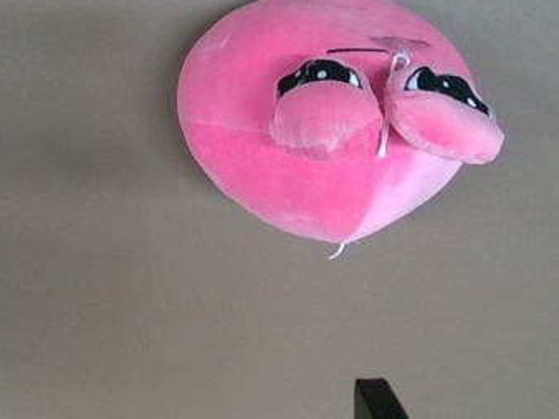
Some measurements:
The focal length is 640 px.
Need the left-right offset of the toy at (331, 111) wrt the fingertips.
Right 0.066 metres.

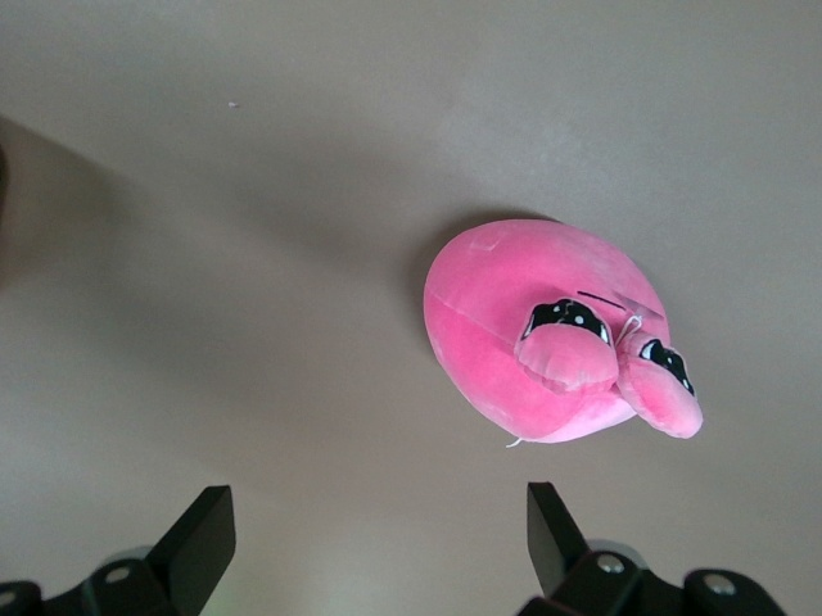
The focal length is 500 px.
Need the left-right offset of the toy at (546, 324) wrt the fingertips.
Right 0.083 metres.

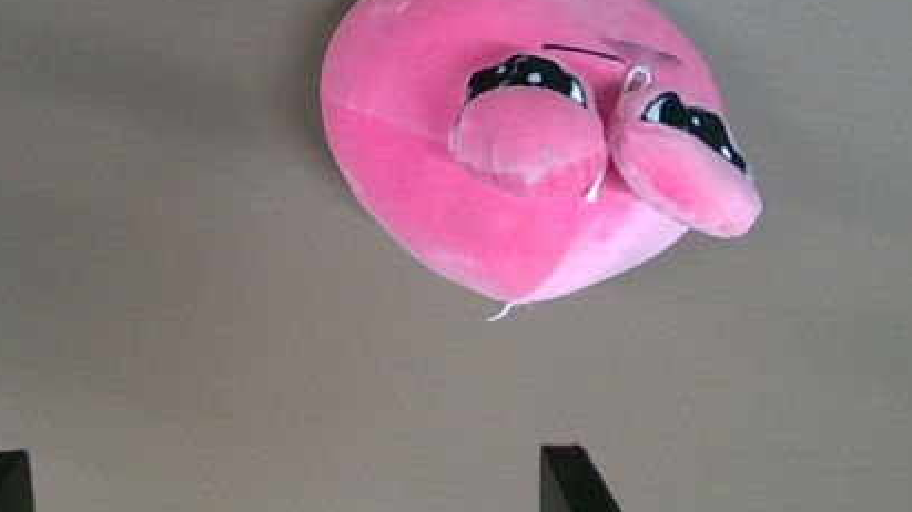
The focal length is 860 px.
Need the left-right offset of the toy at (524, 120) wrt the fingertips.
Right 0.070 metres.

